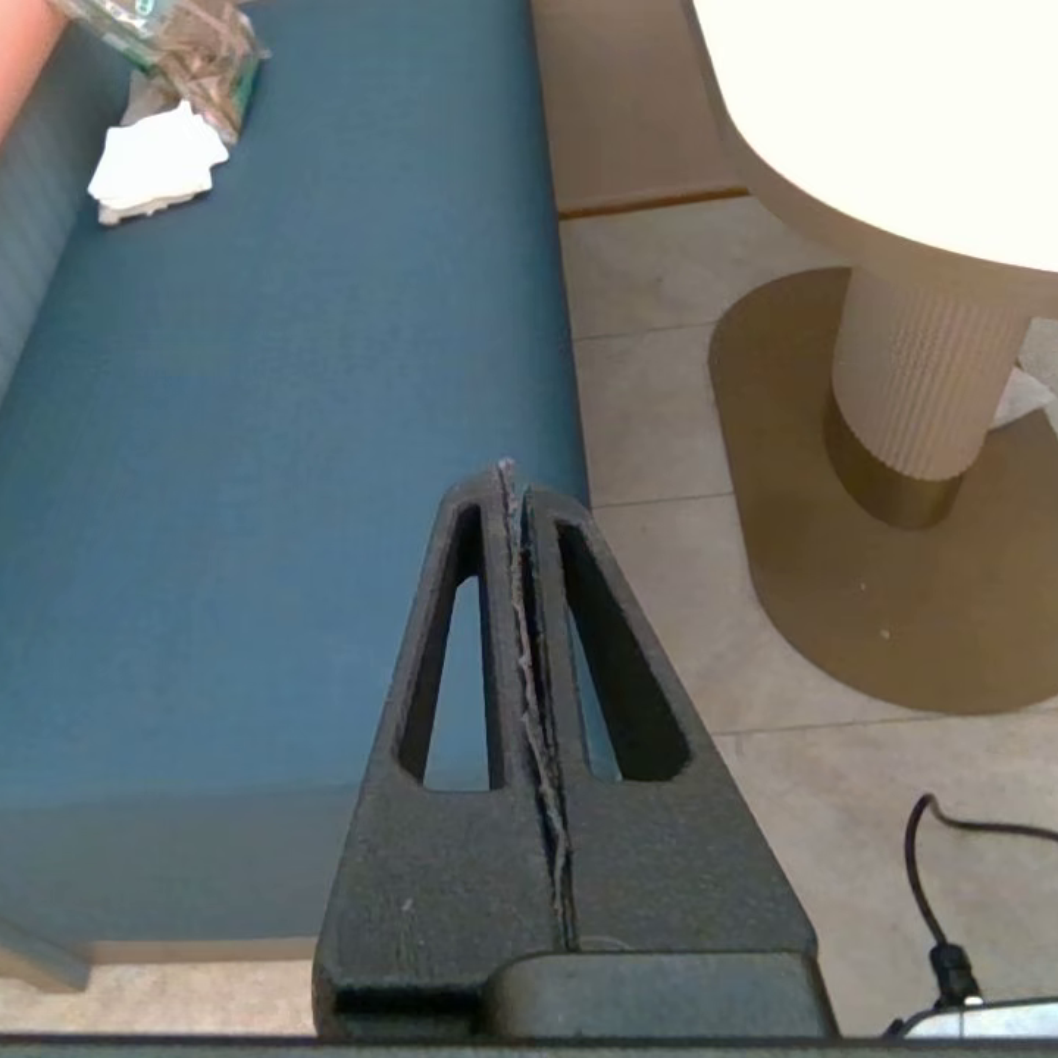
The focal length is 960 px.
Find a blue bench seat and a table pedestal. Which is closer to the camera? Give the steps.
Blue bench seat: at (240, 487), depth: about 77.9 cm
Table pedestal: at (925, 398), depth: about 99.5 cm
Comparison: 77.9 < 99.5
Closer: blue bench seat
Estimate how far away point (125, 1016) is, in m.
0.965
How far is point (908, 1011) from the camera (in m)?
0.841
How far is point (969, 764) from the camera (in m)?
0.953
